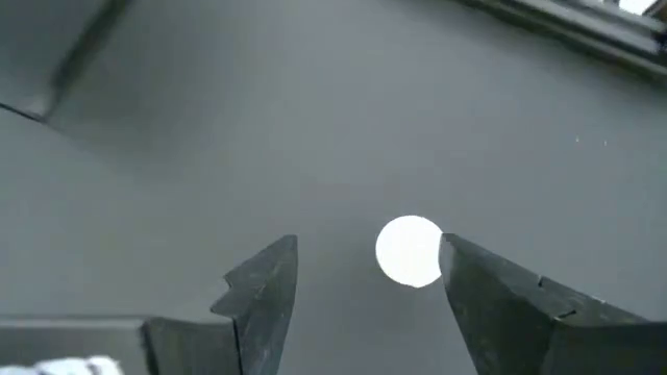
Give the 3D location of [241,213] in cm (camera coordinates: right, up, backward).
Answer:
(-5.6, -1.4, -19.9)

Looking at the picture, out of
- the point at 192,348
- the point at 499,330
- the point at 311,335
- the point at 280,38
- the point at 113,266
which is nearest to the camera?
the point at 192,348

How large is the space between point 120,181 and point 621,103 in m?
0.30

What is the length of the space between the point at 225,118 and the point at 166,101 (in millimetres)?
44

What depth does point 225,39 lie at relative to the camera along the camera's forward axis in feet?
0.74

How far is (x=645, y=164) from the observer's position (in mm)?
178

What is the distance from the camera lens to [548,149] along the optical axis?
18.7 centimetres

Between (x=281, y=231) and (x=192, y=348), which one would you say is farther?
(x=281, y=231)

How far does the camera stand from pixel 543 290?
66 mm

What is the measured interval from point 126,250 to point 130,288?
23 millimetres

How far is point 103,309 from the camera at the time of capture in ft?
0.64

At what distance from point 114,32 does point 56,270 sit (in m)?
0.16

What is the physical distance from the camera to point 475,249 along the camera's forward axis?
0.09 meters

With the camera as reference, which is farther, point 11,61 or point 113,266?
point 11,61

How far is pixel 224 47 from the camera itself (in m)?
0.23

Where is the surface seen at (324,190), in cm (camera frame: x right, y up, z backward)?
(-0.6, -0.1, -19.7)

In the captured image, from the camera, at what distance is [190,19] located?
9.17 inches

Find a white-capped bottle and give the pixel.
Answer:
(409,250)
